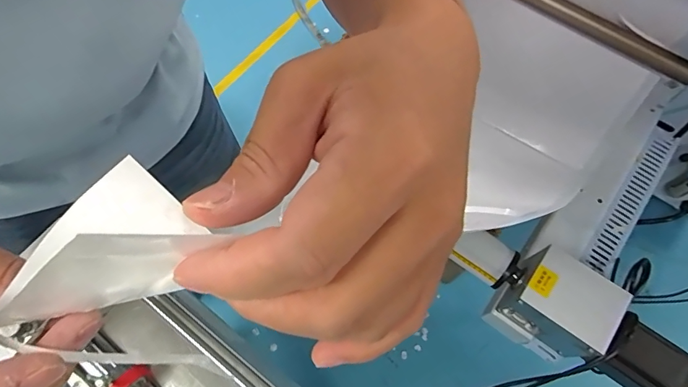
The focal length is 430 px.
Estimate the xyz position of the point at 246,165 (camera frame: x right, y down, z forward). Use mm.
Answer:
(-31, -9, 136)

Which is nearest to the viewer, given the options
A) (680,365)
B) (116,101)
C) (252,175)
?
(252,175)

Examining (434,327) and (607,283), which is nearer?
(607,283)

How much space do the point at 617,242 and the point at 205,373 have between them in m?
0.763

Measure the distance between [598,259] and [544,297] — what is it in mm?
251

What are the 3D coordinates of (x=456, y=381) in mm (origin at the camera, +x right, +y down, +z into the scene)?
(289, 484, 1097)

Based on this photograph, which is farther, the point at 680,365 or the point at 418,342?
the point at 418,342

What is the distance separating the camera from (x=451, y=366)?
3.658ft

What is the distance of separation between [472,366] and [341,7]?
1.059 meters

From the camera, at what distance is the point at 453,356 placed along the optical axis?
112.2 cm

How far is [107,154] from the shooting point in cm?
43.4

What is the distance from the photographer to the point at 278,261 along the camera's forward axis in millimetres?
106

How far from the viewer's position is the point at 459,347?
1127 mm

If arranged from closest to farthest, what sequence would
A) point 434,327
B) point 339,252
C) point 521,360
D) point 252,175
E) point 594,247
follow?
point 339,252, point 252,175, point 594,247, point 521,360, point 434,327

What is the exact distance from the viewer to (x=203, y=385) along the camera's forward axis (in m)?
0.427

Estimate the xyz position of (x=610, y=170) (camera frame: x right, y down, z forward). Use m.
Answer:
(0.515, -0.044, 0.824)

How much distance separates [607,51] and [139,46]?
0.498 m

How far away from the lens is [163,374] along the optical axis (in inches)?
16.90

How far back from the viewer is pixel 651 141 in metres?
0.890

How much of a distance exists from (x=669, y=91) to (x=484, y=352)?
73.0 centimetres

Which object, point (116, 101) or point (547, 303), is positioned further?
point (547, 303)

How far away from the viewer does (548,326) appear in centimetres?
63.4

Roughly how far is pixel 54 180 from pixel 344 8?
1.061 feet
